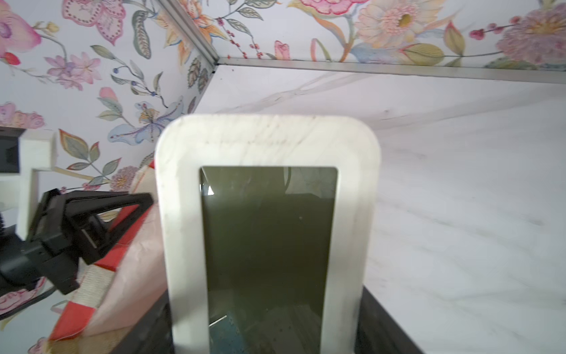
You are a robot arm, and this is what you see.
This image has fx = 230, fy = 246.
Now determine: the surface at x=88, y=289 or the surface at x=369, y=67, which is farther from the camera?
surface at x=369, y=67
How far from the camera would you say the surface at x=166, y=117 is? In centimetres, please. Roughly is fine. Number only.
68
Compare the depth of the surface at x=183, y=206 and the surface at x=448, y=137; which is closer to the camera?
surface at x=183, y=206
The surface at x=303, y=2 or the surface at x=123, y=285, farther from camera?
surface at x=303, y=2
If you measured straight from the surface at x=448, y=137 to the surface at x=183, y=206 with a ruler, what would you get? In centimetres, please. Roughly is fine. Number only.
42
